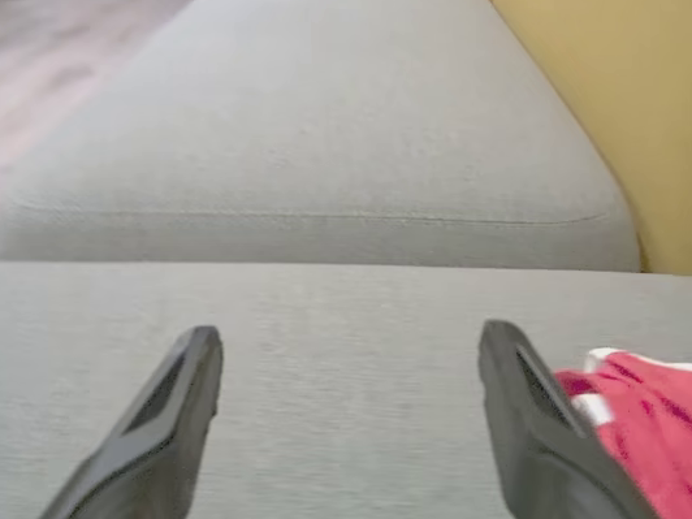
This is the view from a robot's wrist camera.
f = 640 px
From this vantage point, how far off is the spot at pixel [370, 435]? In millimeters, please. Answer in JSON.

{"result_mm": 251}

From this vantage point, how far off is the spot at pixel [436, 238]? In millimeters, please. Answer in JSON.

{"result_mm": 506}

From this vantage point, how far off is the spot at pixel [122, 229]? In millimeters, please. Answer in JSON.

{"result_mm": 512}

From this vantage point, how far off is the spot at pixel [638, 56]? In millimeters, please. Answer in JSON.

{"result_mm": 602}

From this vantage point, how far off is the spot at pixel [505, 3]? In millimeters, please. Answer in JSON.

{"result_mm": 1229}

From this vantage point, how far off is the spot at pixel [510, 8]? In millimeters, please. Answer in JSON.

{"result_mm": 1175}

